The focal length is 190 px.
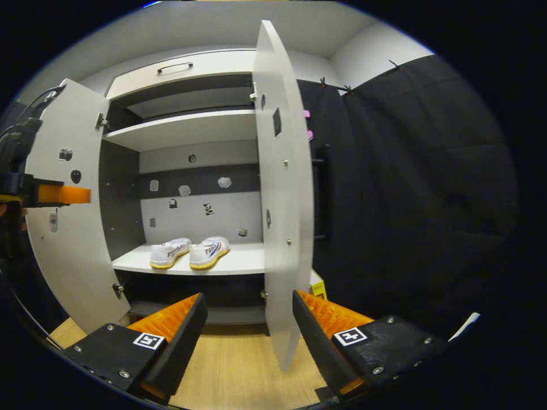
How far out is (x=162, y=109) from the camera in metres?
0.529

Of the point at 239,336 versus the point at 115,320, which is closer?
the point at 115,320

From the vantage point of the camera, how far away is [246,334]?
18.56 inches

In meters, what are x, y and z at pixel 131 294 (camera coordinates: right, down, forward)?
(-0.487, 0.364, 0.423)

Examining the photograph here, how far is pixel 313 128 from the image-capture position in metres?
0.920

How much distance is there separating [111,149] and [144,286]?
61.0cm

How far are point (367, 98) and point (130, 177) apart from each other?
1.358 m

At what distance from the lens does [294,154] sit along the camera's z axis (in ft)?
0.565

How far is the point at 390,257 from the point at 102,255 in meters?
1.242

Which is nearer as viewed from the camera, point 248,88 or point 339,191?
point 248,88

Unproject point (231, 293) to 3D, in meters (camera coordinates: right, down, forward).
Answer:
(-0.141, 0.366, 0.576)

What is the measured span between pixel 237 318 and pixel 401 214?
35.64 inches

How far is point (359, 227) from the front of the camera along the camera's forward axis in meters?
0.955

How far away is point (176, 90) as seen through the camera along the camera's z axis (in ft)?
1.384

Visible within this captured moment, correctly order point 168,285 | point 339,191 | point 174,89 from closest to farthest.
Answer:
point 174,89
point 168,285
point 339,191

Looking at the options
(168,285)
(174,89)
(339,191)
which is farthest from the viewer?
(339,191)

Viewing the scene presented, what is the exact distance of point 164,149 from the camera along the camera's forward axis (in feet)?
2.036

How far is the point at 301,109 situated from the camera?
16.7cm

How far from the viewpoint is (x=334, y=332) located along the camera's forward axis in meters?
0.080

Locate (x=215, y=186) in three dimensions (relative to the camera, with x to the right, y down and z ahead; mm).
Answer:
(-226, -84, 681)

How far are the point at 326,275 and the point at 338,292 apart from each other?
185 millimetres

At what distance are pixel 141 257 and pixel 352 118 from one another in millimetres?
1344

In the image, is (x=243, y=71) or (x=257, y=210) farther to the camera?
(x=257, y=210)
